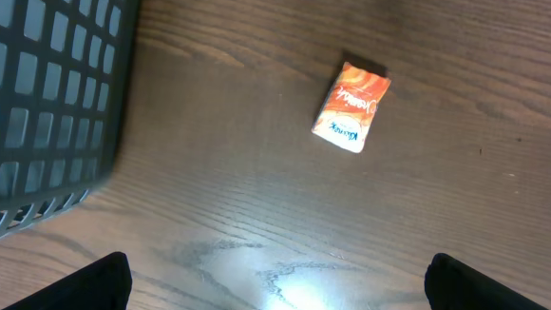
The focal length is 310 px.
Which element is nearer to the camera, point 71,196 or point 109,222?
point 71,196

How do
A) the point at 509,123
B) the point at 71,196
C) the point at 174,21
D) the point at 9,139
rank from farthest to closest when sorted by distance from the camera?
the point at 174,21 → the point at 509,123 → the point at 71,196 → the point at 9,139

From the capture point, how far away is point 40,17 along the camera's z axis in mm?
201

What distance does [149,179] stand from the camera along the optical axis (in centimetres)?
34.2

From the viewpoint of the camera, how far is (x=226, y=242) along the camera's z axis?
0.33 metres

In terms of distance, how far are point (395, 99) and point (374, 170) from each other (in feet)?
0.25

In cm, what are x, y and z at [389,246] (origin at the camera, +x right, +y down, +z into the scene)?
(11.8, 9.5, 31.6)

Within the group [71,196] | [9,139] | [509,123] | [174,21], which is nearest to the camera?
[9,139]

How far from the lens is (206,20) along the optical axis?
33.5cm

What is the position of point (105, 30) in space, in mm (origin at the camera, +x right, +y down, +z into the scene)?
(-152, -111, 276)

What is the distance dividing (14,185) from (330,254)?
273mm

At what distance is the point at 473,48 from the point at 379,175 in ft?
0.52

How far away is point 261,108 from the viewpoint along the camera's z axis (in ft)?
1.08

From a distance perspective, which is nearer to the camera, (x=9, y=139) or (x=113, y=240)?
(x=9, y=139)

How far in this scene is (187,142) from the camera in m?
0.34

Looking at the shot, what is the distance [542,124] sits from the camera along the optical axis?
0.30m

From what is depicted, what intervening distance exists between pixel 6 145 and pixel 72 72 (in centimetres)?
7.7

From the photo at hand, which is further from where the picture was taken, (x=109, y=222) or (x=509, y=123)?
(x=109, y=222)

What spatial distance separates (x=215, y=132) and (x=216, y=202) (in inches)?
2.96

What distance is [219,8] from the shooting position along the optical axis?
13.15 inches

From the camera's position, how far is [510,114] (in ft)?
0.99

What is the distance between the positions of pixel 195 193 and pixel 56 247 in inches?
7.10

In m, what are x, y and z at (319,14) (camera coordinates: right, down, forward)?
(0.046, -0.146, 0.323)
